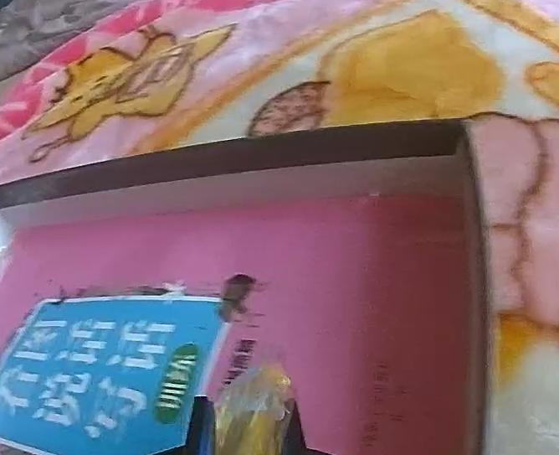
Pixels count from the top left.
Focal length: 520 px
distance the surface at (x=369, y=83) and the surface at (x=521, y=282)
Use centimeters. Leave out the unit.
17.9
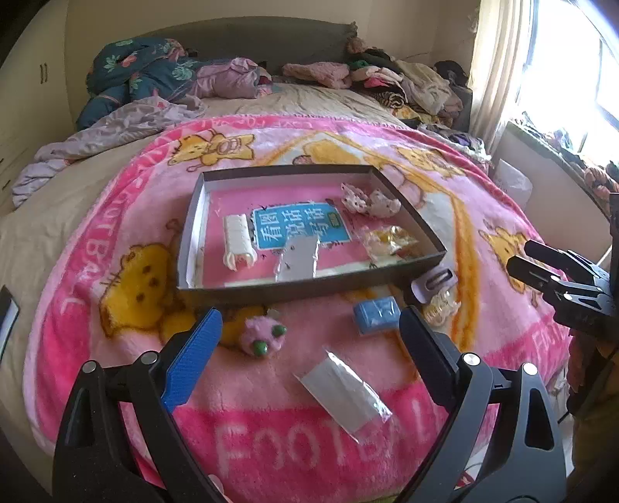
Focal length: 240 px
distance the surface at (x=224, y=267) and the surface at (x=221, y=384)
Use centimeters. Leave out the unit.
13.0
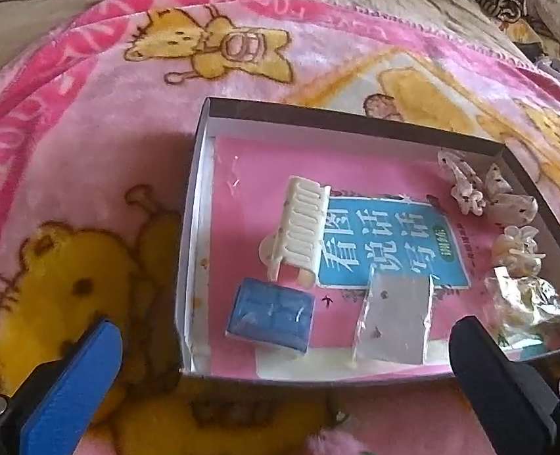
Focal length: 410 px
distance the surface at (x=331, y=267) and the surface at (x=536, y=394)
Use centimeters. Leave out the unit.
19.7
